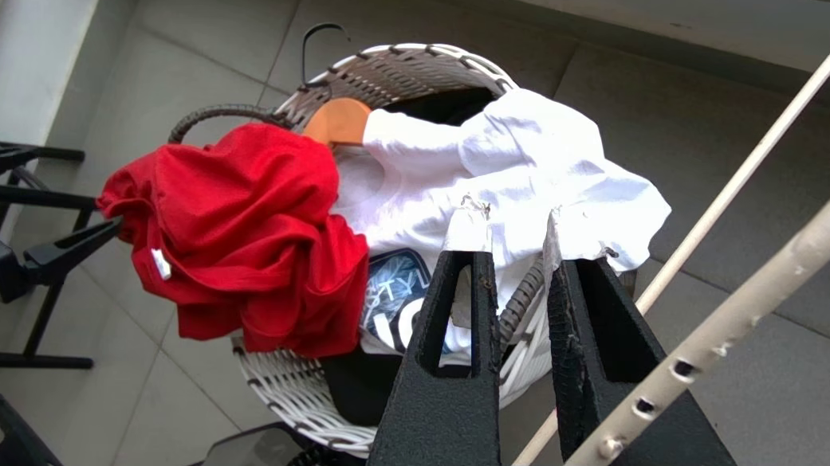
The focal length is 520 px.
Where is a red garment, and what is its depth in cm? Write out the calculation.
Location: (226, 202)
Endpoints: (148, 291), (337, 216)
Span in the image = √((337 − 148)² + (291 − 216)²) = 203 px
Actual span ≈ 15.9 cm
Distance = focal length × actual span / span in the image = 520 × 15.9 / 203 = 40.7 cm
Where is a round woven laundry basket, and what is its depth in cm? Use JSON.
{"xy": [406, 71], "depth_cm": 45.8}
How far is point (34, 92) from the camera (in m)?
1.241
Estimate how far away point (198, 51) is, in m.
1.146
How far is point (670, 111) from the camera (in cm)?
65.7
